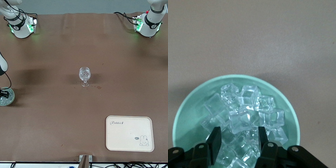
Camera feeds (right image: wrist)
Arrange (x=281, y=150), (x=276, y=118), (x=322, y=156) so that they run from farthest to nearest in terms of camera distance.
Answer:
(x=322, y=156) → (x=276, y=118) → (x=281, y=150)

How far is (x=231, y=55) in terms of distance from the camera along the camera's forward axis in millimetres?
184

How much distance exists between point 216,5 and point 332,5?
155mm

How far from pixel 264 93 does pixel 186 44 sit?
0.125 m

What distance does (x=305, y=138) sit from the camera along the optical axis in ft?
0.645

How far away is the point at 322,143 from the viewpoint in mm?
198

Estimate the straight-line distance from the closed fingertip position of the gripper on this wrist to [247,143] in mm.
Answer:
25

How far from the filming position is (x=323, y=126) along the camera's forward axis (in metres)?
0.196

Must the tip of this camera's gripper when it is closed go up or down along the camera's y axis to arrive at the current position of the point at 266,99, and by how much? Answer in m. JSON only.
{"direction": "up", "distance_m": 0.041}

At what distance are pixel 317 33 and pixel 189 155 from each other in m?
0.205

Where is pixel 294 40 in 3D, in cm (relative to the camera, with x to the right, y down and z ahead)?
(5.8, -6.0, 18.5)

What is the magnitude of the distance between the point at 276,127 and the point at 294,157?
72 millimetres

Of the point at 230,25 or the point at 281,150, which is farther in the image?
the point at 230,25

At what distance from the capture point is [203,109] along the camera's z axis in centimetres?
17.2

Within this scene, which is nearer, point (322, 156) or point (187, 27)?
point (187, 27)

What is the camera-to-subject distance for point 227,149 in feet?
0.581

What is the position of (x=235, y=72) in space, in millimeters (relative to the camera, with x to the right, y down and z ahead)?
(-23, -16, 187)

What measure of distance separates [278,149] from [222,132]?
8.9 centimetres

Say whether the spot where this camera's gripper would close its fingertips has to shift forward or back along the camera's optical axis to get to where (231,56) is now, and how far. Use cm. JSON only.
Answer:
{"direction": "forward", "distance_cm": 2.1}

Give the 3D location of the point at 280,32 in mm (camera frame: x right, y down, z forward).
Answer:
(39, -69, 184)

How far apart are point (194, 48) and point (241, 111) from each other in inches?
4.20

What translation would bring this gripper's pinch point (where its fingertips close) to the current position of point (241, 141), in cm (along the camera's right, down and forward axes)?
(0.2, 1.5, 1.5)

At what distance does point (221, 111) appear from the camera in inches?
7.02

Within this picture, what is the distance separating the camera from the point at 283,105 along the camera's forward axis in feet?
0.499

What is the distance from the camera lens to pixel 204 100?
0.168 meters

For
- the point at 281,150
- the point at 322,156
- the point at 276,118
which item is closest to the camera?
the point at 281,150
